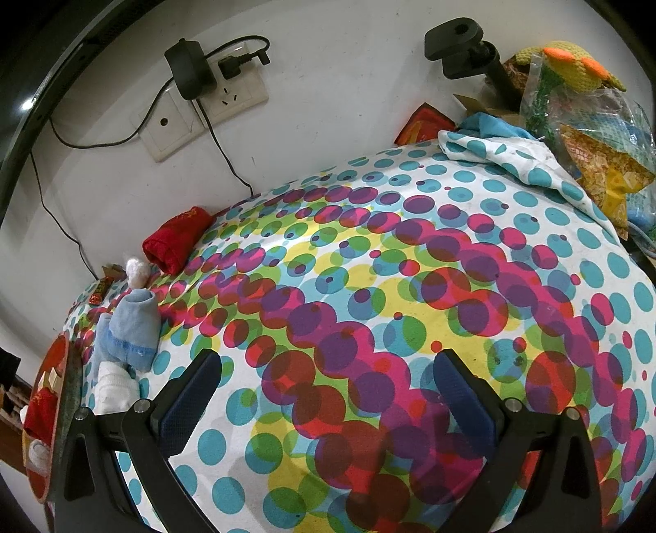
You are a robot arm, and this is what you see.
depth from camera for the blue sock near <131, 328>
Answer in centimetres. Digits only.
17.4

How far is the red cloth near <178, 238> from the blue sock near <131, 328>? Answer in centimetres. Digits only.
13.0

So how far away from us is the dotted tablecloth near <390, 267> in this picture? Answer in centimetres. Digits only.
17.1

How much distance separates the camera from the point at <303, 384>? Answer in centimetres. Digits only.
13.5

